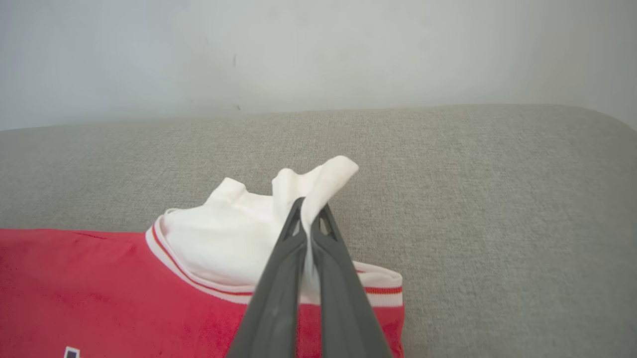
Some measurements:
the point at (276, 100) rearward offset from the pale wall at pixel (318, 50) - 2.9 inches
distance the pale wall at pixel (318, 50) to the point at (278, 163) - 10.2 inches
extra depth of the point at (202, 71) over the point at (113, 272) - 10.2 inches
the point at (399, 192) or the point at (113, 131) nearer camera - the point at (399, 192)
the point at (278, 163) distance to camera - 9.1 inches
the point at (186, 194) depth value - 8.7 inches
